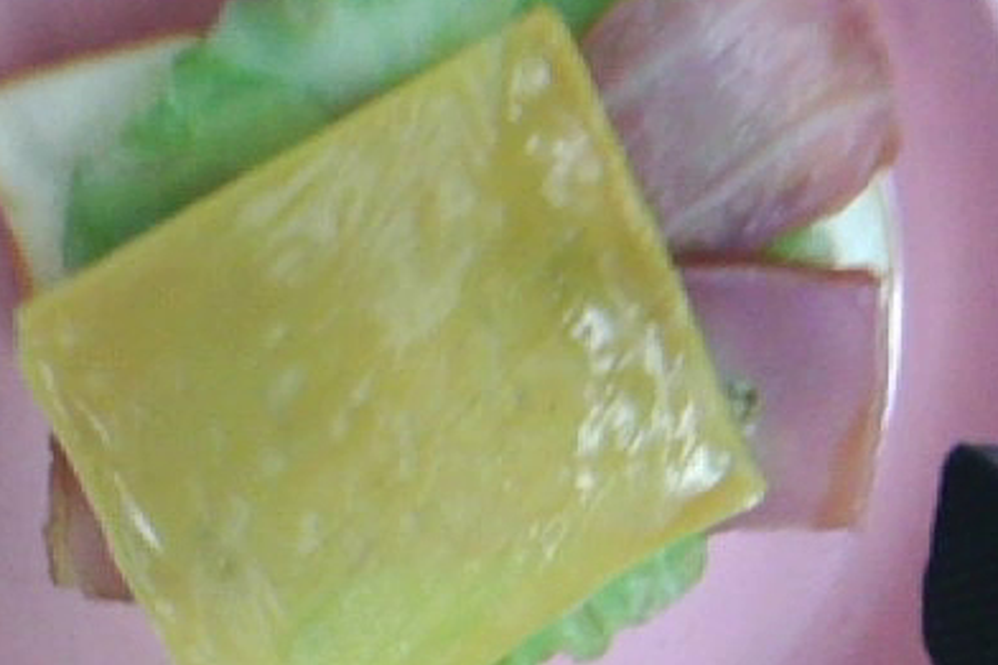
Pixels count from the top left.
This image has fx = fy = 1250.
Robot, how far are your fingertips from the half-built bread-lettuce-bacon sandwich near (444, 304)? -> approximately 5.2 centimeters
